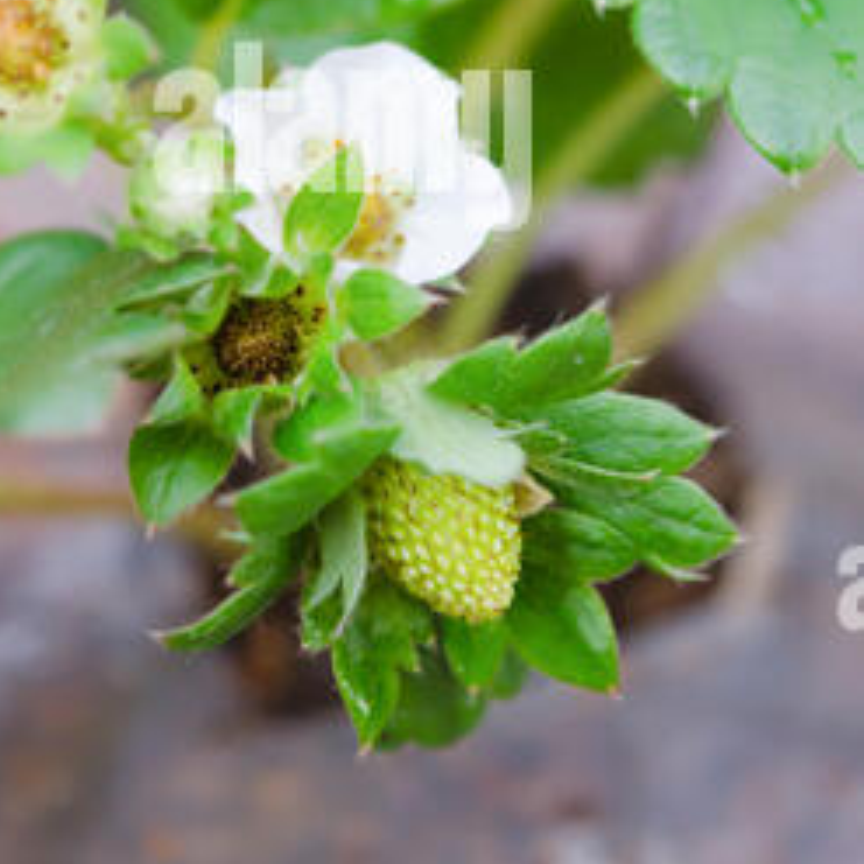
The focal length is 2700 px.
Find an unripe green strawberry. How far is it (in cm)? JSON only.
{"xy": [445, 540], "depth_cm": 18.9}
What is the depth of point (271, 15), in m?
0.236
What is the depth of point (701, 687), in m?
0.278
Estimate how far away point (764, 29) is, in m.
0.216
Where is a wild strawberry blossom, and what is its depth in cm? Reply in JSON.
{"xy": [390, 152], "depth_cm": 20.7}
